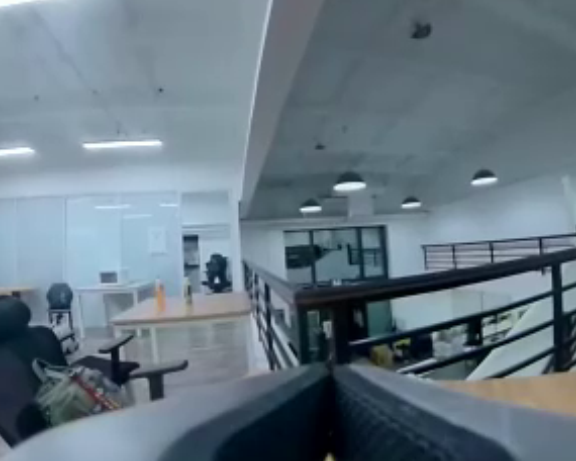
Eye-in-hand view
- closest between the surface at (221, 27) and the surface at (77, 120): the surface at (221, 27)
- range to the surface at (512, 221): 17.0 feet
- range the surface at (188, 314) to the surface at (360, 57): 11.0 feet
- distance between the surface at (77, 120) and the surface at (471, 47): 19.6 feet
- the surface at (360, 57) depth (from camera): 10.9 feet
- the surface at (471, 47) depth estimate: 9.7 feet
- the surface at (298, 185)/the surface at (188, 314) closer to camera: the surface at (188, 314)
